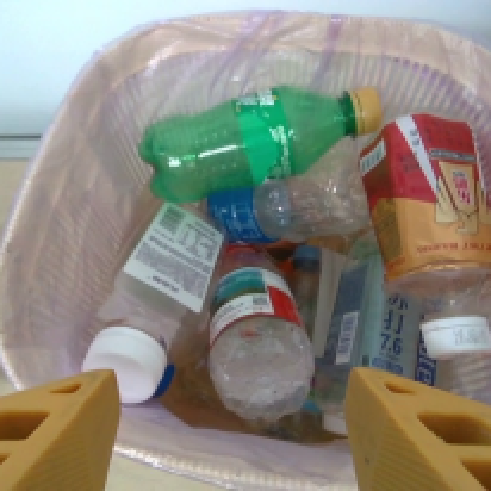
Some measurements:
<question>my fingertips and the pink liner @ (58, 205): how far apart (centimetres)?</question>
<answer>The gap is 16.0 cm.</answer>
